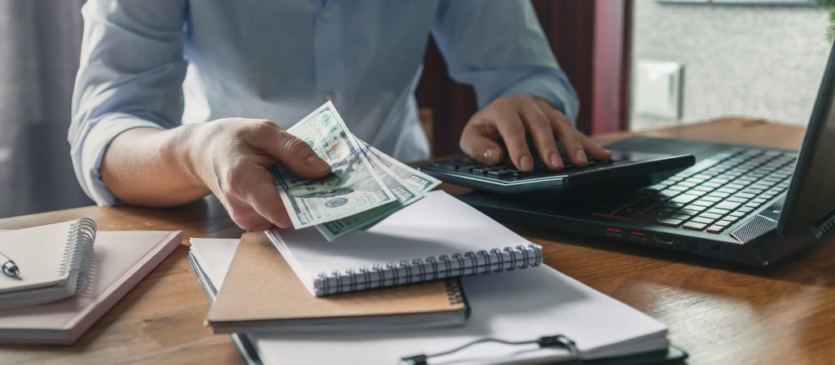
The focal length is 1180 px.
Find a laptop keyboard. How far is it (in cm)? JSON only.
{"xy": [709, 191], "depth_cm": 85.6}
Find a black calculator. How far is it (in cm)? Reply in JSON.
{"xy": [553, 178], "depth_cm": 78.6}
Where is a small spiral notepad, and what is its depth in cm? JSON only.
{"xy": [408, 248], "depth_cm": 69.2}
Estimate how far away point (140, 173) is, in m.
0.886
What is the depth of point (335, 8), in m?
1.142
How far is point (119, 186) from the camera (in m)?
0.917
